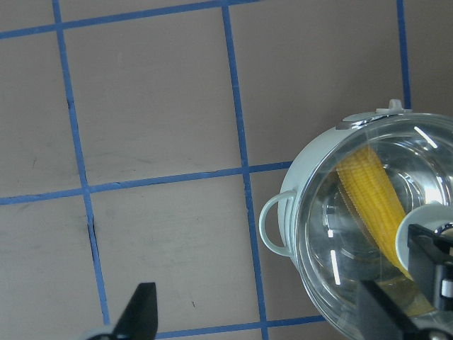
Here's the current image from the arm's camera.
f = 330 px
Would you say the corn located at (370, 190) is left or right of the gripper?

right

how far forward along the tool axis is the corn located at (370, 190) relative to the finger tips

225 millimetres

